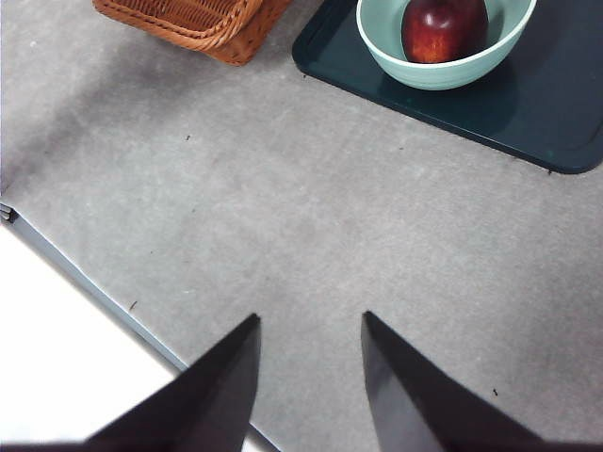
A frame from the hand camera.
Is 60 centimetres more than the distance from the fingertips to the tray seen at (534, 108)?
yes
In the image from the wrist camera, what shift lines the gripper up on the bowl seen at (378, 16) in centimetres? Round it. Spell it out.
right by five centimetres, then up by ten centimetres
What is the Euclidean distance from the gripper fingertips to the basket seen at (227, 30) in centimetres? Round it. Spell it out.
thirty centimetres
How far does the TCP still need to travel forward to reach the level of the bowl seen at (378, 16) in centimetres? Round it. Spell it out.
twenty-six centimetres
